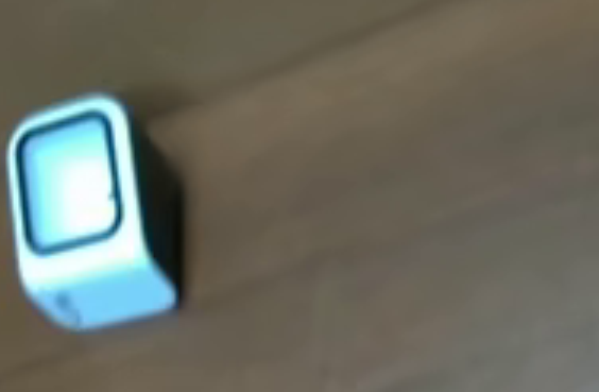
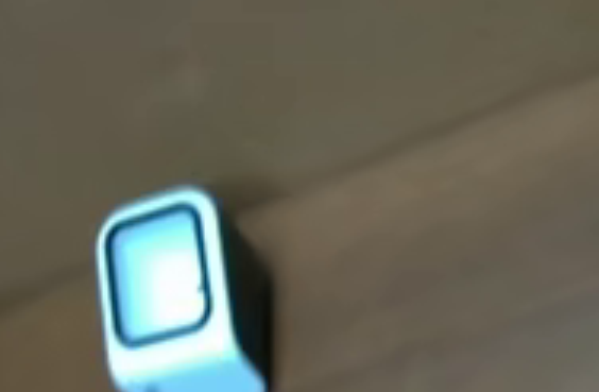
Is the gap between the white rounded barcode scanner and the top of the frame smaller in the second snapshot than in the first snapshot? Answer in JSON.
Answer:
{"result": "no"}
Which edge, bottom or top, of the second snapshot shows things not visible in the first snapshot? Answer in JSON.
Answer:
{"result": "top"}
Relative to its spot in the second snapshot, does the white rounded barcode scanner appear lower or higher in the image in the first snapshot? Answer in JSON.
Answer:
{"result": "higher"}
